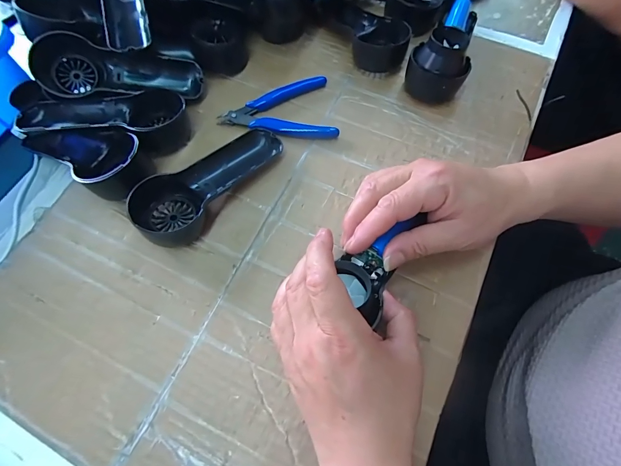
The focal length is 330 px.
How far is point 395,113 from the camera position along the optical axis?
35.8 centimetres

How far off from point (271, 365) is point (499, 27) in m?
0.464

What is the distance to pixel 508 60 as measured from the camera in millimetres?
385

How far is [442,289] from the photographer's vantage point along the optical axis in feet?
0.936

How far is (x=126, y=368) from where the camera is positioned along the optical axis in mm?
262

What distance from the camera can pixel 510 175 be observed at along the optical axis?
262 millimetres

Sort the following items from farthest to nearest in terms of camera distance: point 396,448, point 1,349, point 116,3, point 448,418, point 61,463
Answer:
1. point 448,418
2. point 116,3
3. point 1,349
4. point 61,463
5. point 396,448

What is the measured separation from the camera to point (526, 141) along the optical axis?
0.340 m

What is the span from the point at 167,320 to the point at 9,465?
14.1 cm

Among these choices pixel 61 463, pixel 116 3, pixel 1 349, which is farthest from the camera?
pixel 116 3

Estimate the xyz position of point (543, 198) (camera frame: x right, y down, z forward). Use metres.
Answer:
(0.178, -0.026, 0.255)

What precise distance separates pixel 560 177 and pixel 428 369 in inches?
7.13

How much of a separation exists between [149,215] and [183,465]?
20.3cm

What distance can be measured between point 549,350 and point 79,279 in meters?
0.393

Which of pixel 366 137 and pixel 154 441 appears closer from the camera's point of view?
pixel 154 441

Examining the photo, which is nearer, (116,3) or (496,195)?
(496,195)

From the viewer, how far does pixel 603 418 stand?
0.714ft

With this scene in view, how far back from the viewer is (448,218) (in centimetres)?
24.5

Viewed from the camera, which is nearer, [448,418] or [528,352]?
[528,352]

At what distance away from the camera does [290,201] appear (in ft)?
1.047

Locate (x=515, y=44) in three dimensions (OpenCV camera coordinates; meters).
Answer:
(0.244, -0.224, 0.396)

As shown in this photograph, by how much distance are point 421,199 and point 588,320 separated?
0.545 feet

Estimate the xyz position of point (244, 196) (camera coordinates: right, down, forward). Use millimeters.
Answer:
(-64, -35, 320)
